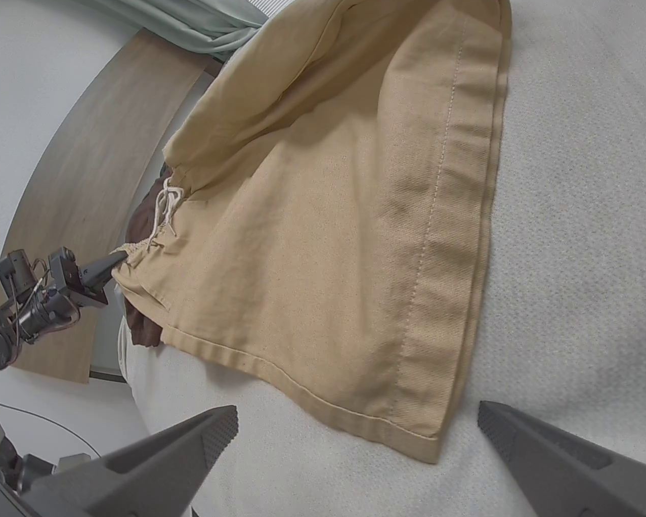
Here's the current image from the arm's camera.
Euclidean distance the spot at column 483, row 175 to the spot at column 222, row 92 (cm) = 20
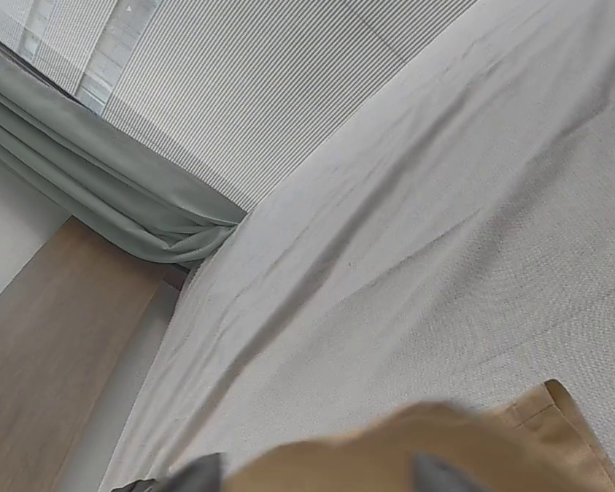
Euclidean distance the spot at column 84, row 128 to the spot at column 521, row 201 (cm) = 120
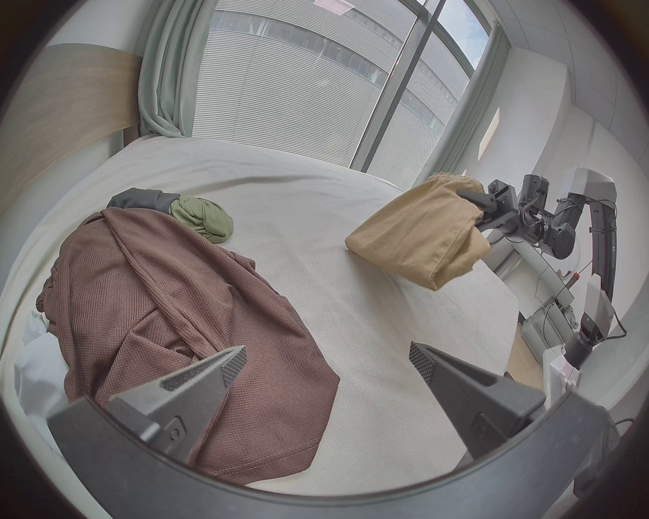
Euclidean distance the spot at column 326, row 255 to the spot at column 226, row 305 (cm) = 22
